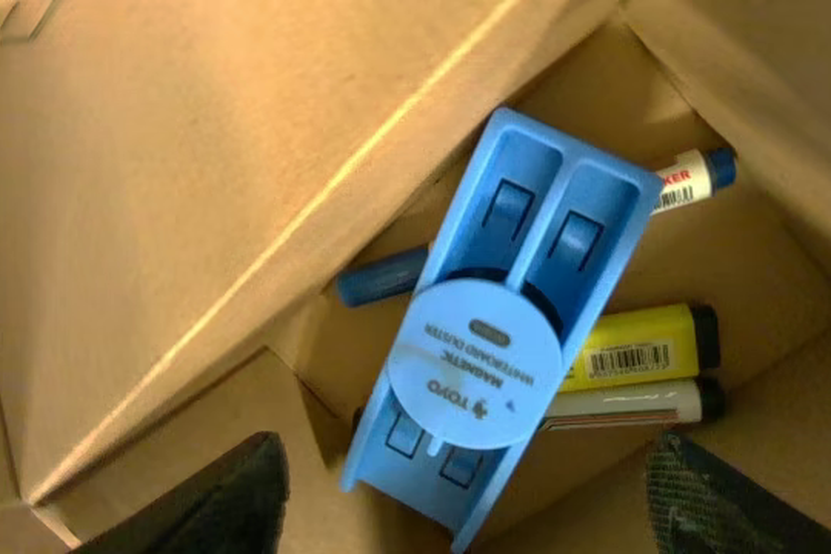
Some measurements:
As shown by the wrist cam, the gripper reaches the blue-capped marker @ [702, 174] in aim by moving up.
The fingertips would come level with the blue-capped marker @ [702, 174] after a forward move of 0.08 metres.
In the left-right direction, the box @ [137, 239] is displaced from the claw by 0.07 metres left.
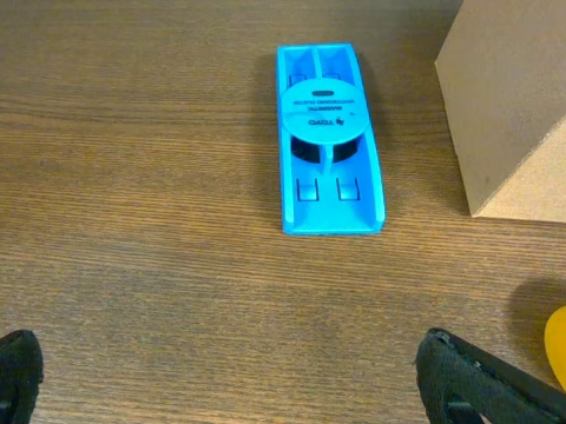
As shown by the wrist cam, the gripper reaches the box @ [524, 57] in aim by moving up.
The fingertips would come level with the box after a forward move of 0.12 metres.
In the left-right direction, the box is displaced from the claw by 0.13 metres right.
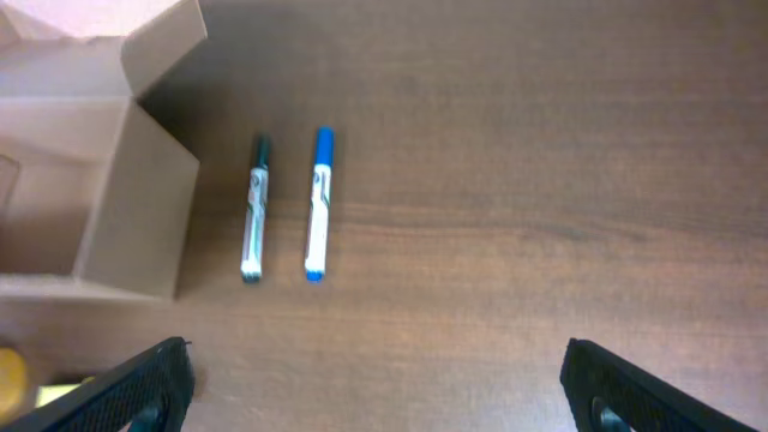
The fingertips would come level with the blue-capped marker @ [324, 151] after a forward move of 0.27 metres.
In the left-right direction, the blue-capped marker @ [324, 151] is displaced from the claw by 0.05 metres left.
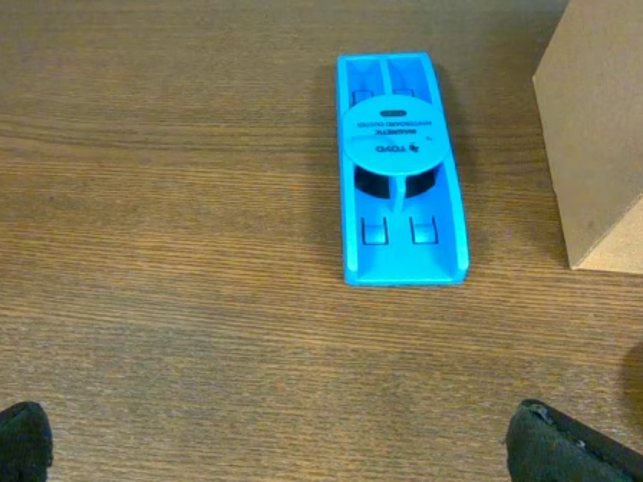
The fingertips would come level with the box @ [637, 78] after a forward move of 0.11 metres.
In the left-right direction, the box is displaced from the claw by 0.13 metres right.
